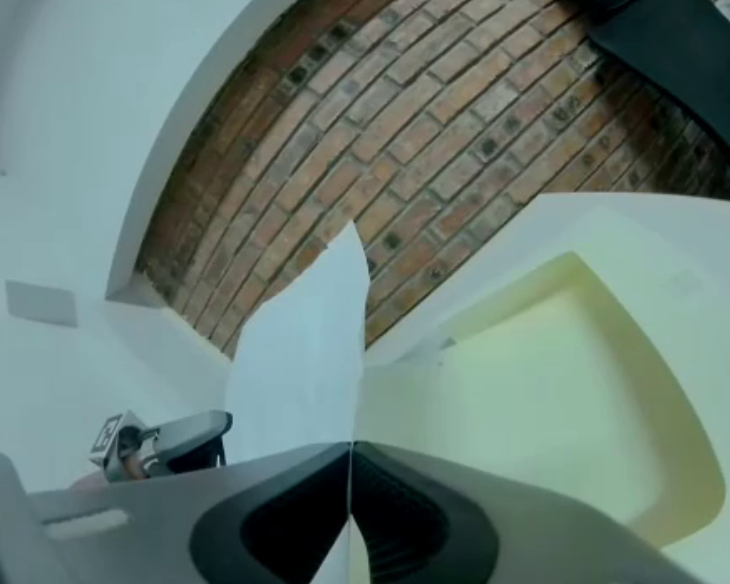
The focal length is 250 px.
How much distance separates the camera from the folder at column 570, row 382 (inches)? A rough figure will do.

7 in

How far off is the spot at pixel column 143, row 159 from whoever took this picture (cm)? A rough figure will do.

40 cm

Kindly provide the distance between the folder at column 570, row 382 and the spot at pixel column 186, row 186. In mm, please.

827 mm

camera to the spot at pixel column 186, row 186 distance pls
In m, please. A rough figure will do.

0.56 m

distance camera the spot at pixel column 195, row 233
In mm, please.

599 mm

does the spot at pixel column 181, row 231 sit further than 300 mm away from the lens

yep

